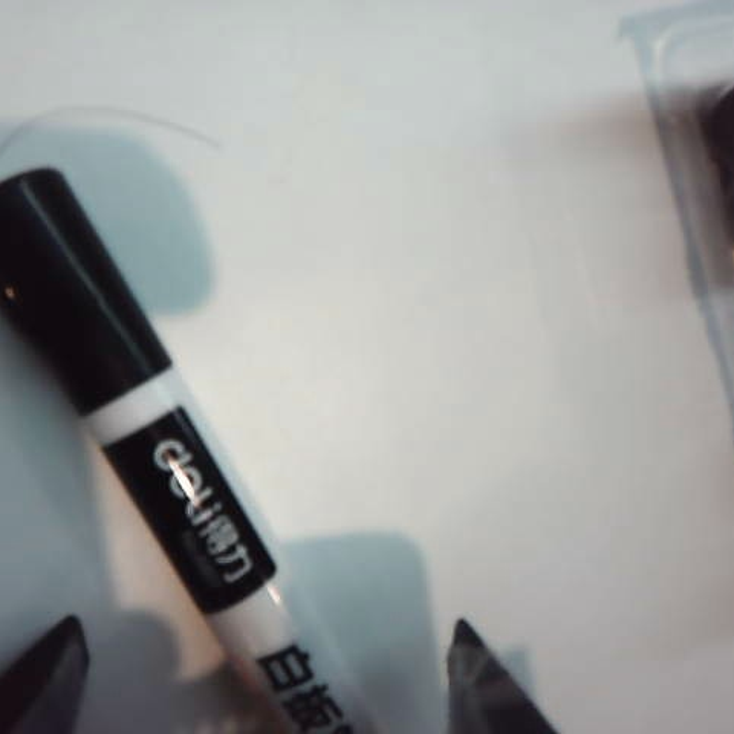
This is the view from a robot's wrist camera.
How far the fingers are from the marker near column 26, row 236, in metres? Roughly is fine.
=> 0.06
